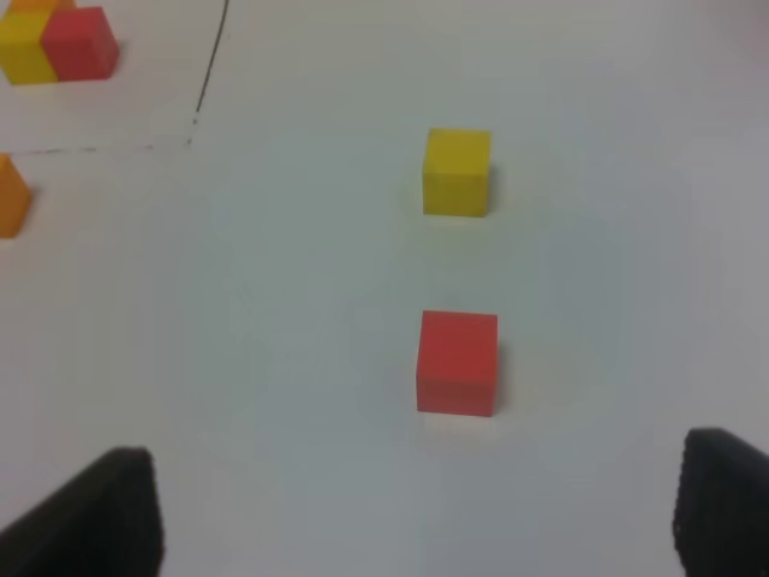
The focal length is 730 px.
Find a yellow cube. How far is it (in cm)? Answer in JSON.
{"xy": [457, 173], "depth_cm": 45.4}
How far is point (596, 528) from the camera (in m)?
0.358
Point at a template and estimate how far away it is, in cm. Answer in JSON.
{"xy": [59, 41], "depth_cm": 56.3}
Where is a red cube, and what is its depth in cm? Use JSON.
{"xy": [457, 361], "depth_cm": 37.2}
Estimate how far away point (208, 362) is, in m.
0.425
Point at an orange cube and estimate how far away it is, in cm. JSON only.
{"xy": [11, 194], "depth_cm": 48.6}
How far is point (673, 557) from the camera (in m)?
0.348
